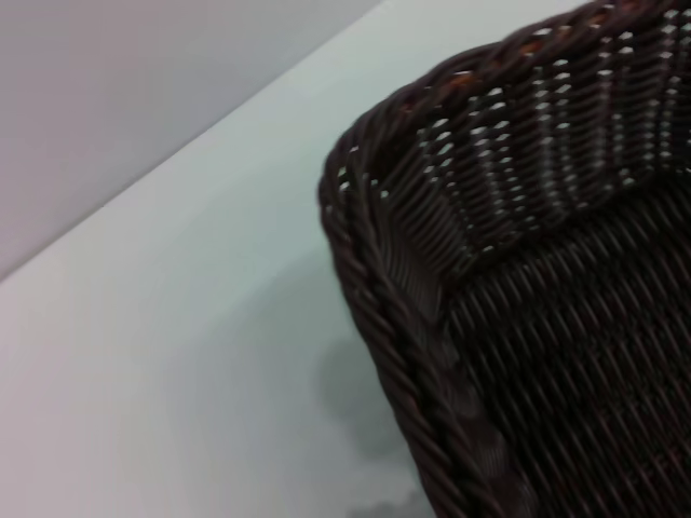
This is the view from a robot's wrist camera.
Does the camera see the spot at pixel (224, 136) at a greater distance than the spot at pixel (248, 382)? yes
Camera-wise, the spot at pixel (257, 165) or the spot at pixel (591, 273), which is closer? The spot at pixel (591, 273) sits closer.
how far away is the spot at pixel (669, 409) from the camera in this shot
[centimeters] Around 40.3 centimetres.
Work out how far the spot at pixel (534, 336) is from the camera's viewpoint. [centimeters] Somewhere near 43.3 centimetres.
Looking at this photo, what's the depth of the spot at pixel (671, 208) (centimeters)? About 44.9 centimetres from the camera.
